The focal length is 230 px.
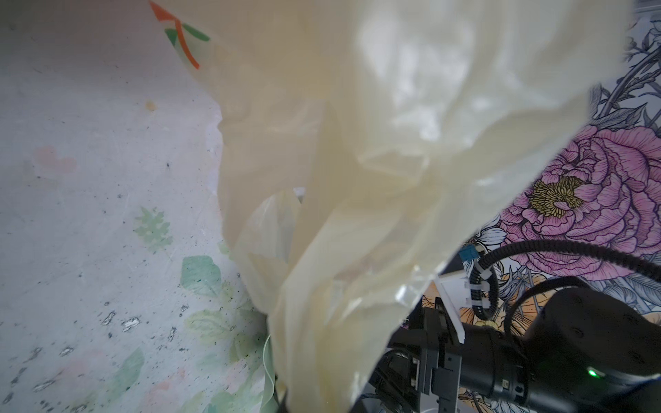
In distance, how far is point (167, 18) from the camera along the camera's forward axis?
0.159 meters

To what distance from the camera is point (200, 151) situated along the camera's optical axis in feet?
0.641

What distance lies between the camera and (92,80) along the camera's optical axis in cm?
14.0

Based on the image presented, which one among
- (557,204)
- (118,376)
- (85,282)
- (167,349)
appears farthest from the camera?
(557,204)

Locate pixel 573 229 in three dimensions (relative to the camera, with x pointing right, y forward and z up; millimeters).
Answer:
(592, 546, -66)

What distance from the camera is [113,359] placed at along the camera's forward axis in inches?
6.93

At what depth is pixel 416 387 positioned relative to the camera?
214 mm

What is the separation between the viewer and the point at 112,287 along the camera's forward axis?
0.548ft

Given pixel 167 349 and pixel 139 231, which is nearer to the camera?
pixel 139 231

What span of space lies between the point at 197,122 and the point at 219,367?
24.0 cm

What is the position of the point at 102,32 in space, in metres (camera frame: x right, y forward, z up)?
(-0.132, 0.139, 0.093)

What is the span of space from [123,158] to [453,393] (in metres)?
0.315

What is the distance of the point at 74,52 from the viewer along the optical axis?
0.434ft

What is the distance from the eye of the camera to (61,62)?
12.9 cm

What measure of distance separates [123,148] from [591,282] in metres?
0.868

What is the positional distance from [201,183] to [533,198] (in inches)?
29.36

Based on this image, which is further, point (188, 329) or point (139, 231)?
point (188, 329)
